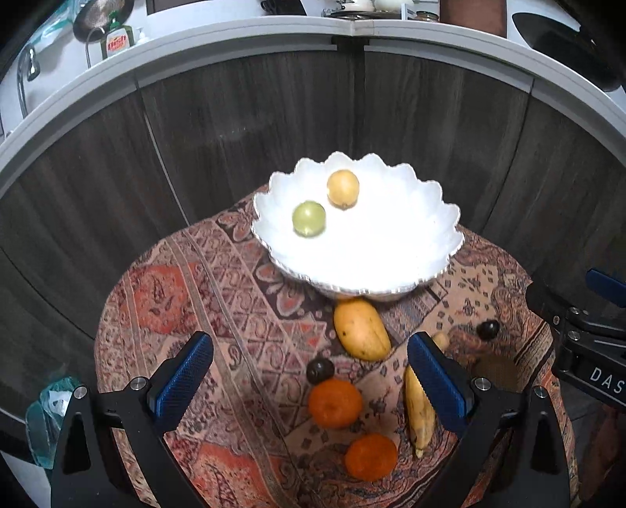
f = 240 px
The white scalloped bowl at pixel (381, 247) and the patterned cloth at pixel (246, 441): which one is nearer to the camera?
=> patterned cloth
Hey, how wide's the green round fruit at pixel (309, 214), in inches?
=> 1.8
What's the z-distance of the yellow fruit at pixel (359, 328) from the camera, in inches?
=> 9.0
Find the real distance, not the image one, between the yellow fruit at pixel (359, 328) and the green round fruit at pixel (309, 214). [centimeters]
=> 16.7
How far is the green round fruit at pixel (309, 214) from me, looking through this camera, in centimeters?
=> 31.9
